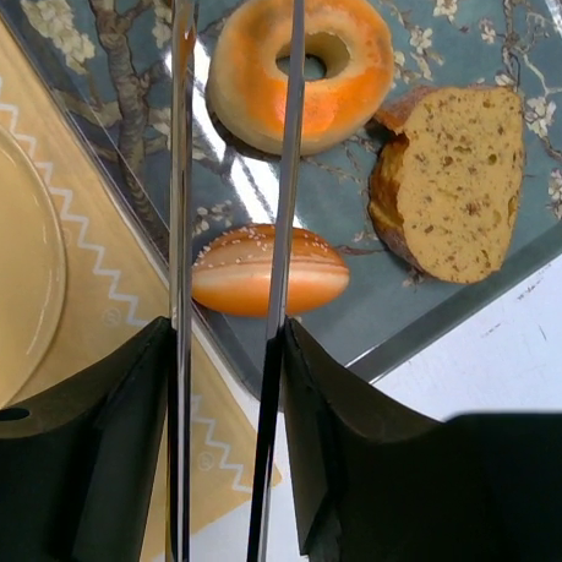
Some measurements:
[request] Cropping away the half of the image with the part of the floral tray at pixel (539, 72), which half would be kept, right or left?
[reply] left
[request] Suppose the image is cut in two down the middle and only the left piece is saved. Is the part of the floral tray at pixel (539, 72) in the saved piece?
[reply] no
